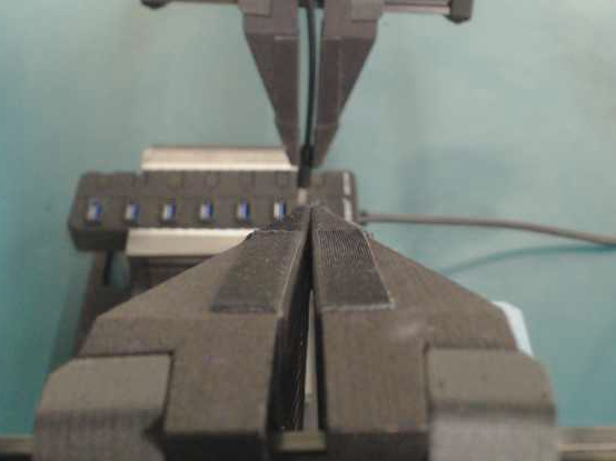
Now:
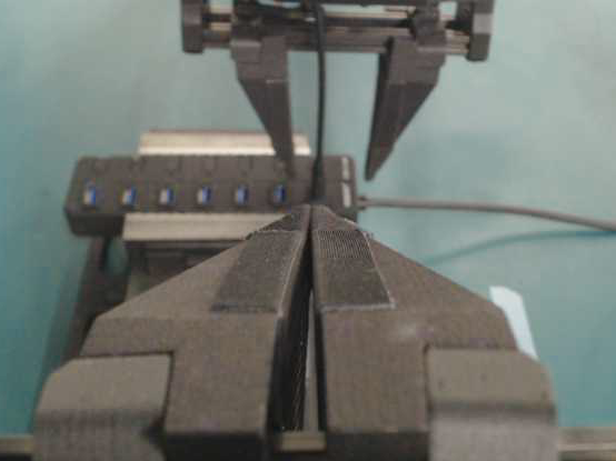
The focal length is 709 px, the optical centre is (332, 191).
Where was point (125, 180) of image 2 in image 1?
[128, 196]
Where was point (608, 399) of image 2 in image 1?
[608, 414]
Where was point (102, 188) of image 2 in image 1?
[106, 203]
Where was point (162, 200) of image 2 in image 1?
[165, 215]
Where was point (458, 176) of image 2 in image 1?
[458, 191]
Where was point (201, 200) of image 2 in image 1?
[204, 215]
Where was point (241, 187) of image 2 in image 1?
[243, 202]
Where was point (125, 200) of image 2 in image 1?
[128, 216]
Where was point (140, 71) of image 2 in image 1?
[143, 87]
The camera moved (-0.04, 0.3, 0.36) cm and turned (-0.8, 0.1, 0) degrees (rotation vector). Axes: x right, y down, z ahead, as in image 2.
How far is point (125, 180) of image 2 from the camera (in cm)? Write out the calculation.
Match in image 1: (128, 196)
Lens distortion: small
Without the rotation = (128, 196) rotated by (0.8, -0.1, 0) degrees = (127, 186)
Shift in y = 186 - 180 = 6 px, too small to triangulate
Depth by eye ≈ 38.2 cm
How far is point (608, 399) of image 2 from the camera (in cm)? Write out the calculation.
Match in image 1: (608, 414)
Lens distortion: small
Without the rotation = (608, 414) rotated by (0.8, -0.1, 0) degrees = (605, 403)
Shift in y = 403 - 399 = 4 px, too small to triangulate
Depth by eye ≈ 35.1 cm
